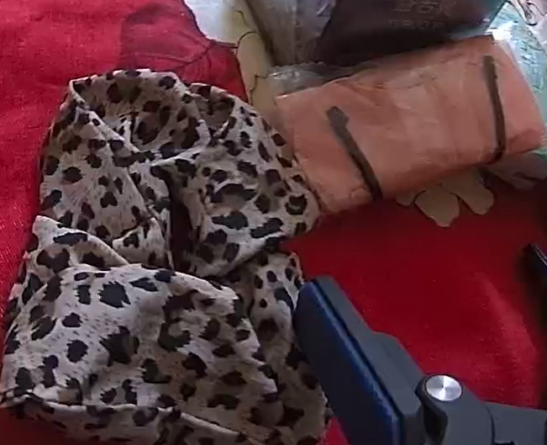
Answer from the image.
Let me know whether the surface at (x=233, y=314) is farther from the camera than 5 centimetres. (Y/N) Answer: Y.
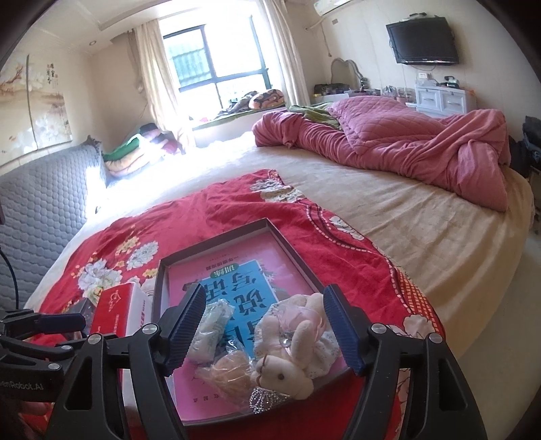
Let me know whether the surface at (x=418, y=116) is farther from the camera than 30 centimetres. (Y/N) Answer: Y.
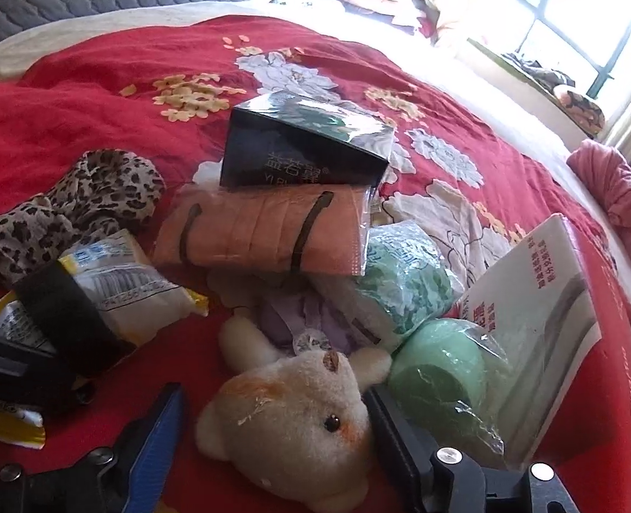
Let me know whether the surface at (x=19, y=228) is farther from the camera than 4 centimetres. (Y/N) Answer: Y.
